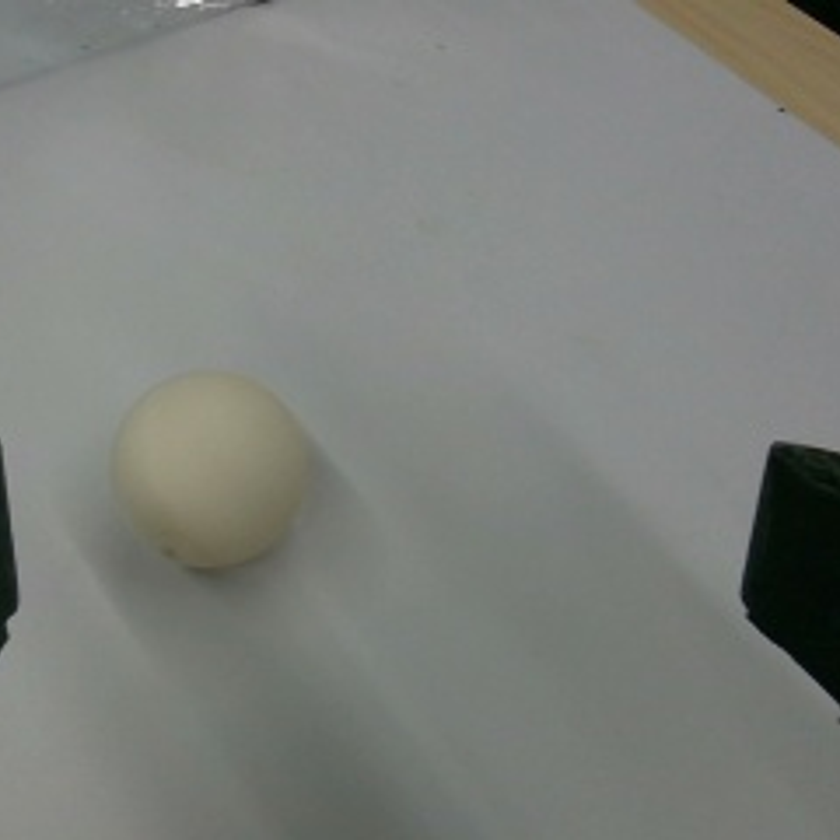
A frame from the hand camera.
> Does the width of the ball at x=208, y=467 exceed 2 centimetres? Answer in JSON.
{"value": true}
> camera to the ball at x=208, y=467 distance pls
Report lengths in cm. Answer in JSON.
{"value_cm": 13.9}
